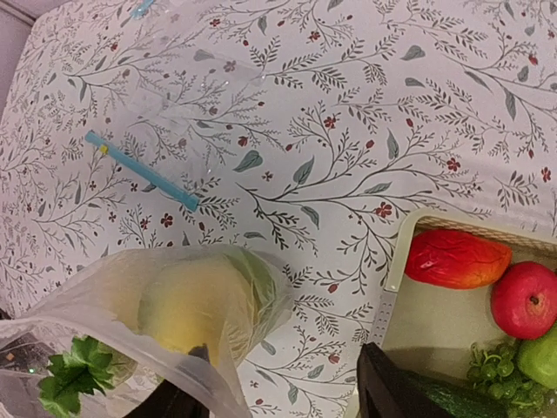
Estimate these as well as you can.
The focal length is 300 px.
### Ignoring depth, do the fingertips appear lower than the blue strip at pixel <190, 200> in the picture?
Yes

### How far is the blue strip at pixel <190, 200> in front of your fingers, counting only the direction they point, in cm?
24.1 cm

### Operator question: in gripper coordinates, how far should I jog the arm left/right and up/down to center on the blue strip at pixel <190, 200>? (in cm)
Left: 10.3 cm and down: 4.6 cm

